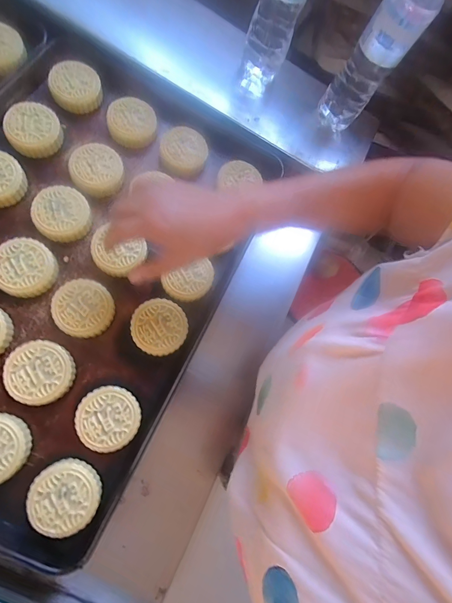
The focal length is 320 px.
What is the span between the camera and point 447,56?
1.828 ft

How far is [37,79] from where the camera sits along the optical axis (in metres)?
0.462

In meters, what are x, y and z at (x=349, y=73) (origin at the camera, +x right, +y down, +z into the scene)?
(0.182, -0.334, 0.469)

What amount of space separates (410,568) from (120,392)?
0.309 m

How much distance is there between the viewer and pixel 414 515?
173 mm

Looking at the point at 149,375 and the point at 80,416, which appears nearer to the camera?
the point at 80,416

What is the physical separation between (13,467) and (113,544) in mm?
151

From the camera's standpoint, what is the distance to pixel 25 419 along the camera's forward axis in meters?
0.375

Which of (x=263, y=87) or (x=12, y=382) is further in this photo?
(x=263, y=87)

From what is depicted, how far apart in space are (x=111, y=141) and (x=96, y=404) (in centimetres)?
37.6

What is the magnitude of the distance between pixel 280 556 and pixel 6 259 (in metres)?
0.414

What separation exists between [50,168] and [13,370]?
0.282 metres

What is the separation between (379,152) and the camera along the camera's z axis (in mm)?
716

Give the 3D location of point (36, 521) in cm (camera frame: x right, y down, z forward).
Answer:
(-19.6, 22.8, 33.1)

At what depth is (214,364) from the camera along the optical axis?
0.506m

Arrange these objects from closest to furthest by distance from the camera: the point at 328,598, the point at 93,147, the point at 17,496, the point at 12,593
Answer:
1. the point at 328,598
2. the point at 12,593
3. the point at 17,496
4. the point at 93,147

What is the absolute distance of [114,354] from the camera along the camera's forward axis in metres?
0.412

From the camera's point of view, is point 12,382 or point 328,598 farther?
point 12,382

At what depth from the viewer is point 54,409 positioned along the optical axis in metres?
0.386

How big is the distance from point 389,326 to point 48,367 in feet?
1.167

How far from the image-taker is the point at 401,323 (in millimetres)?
220

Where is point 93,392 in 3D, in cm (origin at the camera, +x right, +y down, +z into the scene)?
(-15.6, 10.7, 37.6)

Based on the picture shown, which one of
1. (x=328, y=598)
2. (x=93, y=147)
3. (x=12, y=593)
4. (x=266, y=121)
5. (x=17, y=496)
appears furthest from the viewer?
(x=266, y=121)
